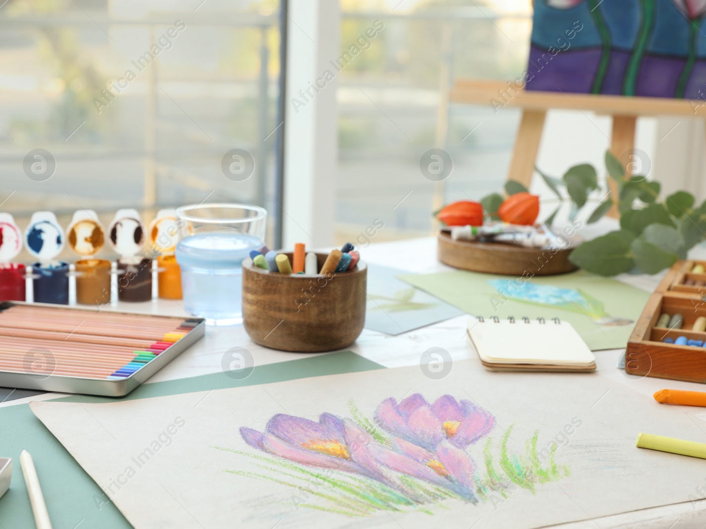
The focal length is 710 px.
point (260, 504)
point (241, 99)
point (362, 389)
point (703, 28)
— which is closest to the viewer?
point (260, 504)

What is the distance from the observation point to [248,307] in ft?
2.69

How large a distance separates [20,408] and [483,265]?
2.47ft

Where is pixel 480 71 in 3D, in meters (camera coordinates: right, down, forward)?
(0.94, -1.43, 5.26)

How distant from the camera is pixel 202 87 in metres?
3.37

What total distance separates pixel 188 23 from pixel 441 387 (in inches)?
105

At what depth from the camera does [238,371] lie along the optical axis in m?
0.76

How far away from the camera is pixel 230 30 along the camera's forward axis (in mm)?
3024

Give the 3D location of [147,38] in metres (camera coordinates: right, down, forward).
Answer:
(-0.78, -0.86, 2.67)

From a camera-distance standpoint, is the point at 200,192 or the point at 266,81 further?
the point at 200,192

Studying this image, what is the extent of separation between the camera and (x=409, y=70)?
5362 millimetres

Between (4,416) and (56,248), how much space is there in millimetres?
359

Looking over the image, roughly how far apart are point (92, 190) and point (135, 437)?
9.25 feet

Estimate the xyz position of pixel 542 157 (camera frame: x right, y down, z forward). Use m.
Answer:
(1.01, -0.57, 3.82)

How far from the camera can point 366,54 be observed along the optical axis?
5.41 meters

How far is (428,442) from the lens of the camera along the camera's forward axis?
0.62 meters

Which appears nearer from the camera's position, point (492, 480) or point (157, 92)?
point (492, 480)

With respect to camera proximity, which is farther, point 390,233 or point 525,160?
point 390,233

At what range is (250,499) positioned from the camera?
1.70 ft

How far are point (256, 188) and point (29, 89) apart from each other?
1058 mm

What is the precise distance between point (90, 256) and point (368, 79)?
4810 millimetres

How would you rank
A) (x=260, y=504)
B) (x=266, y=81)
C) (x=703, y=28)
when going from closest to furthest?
(x=260, y=504), (x=703, y=28), (x=266, y=81)

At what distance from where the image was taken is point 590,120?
340 centimetres
